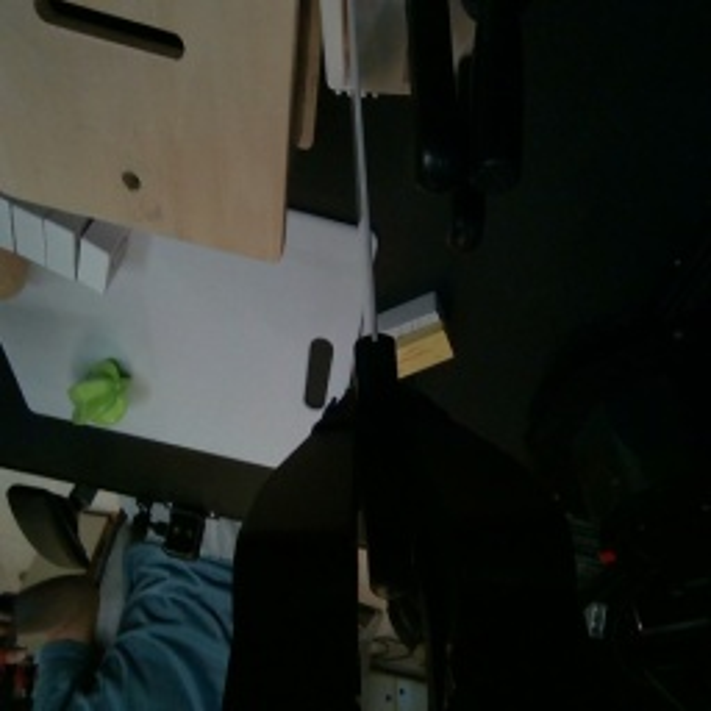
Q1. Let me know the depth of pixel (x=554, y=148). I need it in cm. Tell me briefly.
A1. It's 29.8 cm away.

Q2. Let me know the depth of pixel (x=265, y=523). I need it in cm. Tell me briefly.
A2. It's 7.8 cm away.

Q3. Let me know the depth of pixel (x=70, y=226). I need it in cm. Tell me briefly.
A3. It's 32.2 cm away.

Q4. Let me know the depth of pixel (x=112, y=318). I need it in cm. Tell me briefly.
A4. It's 41.7 cm away.

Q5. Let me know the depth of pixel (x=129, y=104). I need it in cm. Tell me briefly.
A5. It's 19.4 cm away.

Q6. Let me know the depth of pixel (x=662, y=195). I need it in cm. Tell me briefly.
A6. It's 30.8 cm away.

